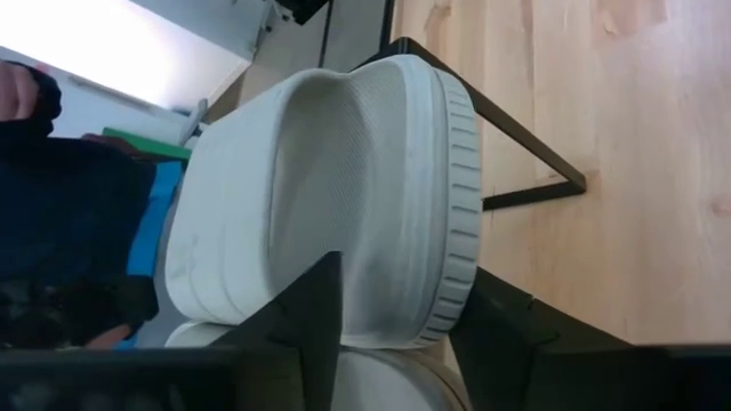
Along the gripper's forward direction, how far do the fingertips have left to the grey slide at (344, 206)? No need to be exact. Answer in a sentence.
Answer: The approach-axis offset between the TCP and the grey slide at (344, 206) is 24 mm.
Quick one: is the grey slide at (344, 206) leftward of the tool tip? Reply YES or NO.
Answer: YES.
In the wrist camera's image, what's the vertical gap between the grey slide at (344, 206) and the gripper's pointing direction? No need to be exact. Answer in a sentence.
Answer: In the end effector frame, the vertical misalignment between the approach axis and the grey slide at (344, 206) is 9 mm up.
